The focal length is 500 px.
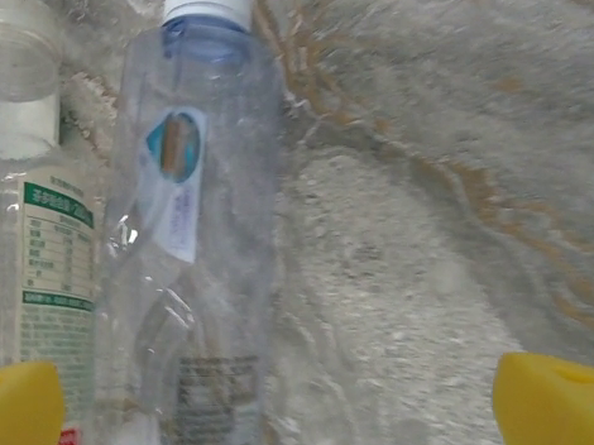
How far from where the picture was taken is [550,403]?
8.0cm

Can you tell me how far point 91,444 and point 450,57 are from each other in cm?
18.5

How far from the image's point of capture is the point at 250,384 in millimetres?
145

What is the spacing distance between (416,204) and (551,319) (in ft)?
0.19

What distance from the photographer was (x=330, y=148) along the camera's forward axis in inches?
7.47

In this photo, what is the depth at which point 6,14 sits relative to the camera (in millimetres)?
184

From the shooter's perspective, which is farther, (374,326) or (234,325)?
(374,326)

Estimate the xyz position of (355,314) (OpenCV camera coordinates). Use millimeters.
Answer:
(21, 32, 178)

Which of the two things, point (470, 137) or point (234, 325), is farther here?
point (470, 137)

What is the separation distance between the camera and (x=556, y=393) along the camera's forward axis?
78 millimetres

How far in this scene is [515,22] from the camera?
186 millimetres

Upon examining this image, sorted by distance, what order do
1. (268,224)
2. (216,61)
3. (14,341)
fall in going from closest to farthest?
(14,341)
(216,61)
(268,224)

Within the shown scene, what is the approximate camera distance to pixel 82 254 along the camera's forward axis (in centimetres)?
16.9

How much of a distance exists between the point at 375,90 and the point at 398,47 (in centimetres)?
2.0

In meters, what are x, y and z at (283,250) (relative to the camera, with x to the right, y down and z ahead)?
(-0.005, 0.010, 0.186)

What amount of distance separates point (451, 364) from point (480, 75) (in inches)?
4.13

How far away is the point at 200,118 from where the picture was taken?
0.522 ft

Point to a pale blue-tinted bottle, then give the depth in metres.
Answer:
(197, 220), 0.151 metres
